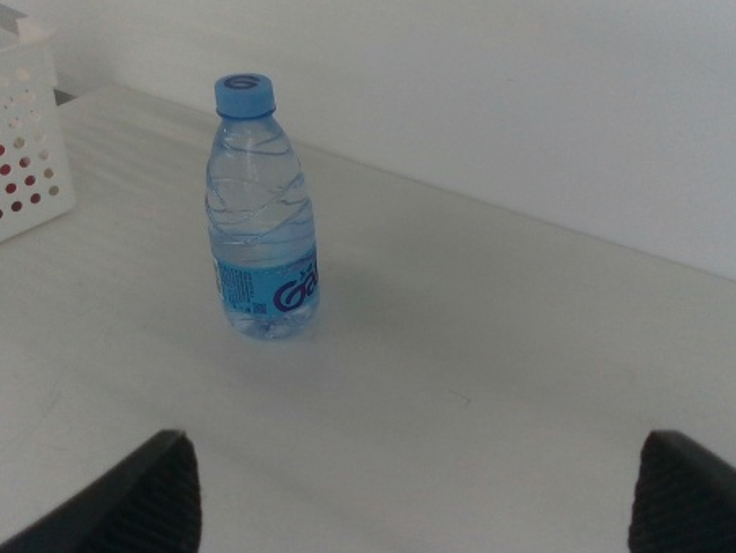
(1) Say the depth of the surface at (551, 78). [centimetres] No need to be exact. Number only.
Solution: 54
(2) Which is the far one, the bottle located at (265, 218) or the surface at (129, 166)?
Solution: surface at (129, 166)
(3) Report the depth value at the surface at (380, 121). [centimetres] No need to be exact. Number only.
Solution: 65
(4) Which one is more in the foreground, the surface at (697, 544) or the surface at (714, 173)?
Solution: surface at (697, 544)
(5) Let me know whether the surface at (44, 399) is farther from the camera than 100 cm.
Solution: No
